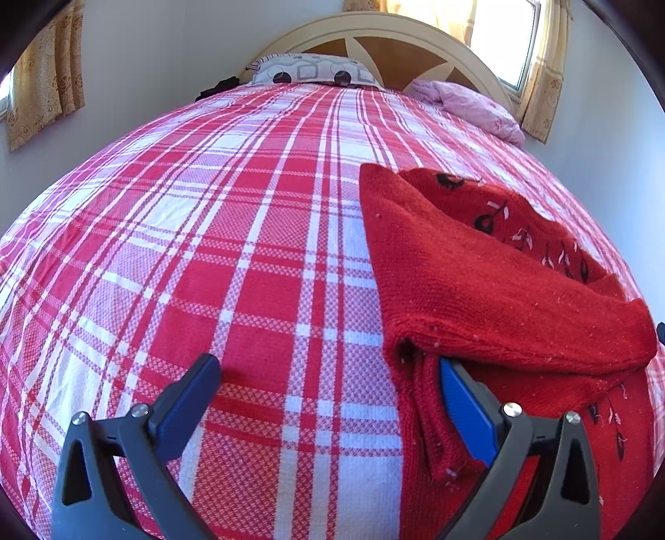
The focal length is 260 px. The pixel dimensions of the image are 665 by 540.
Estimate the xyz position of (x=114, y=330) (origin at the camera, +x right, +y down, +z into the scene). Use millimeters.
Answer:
(-119, 27, 106)

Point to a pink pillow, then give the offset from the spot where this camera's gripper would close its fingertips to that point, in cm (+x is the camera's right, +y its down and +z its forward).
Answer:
(474, 108), offset (68.8, -83.5, 67.8)

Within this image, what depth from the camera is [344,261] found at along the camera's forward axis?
16.4cm

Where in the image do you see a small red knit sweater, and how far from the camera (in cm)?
[491, 290], 12.8 cm

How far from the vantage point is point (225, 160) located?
0.246 meters

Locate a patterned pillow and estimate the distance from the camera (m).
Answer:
[312, 74], 0.826 m

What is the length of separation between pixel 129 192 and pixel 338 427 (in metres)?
0.279

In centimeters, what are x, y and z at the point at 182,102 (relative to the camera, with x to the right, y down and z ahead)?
(-100.3, -127.5, 124.5)

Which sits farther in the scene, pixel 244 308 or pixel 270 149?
pixel 270 149

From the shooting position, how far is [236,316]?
0.128m

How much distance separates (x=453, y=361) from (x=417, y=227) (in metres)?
0.088

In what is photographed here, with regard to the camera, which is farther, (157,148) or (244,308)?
(157,148)

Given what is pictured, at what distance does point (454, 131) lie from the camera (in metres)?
0.574

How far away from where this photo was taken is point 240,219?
182 mm

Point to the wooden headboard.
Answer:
[398, 45]

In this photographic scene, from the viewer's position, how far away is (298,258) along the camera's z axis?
0.527 ft

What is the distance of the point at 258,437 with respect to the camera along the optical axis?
9.0cm

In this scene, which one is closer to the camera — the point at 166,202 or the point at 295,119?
the point at 166,202

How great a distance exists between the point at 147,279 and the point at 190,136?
285 millimetres

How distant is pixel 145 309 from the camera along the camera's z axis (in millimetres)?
120

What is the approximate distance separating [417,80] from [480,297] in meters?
1.537
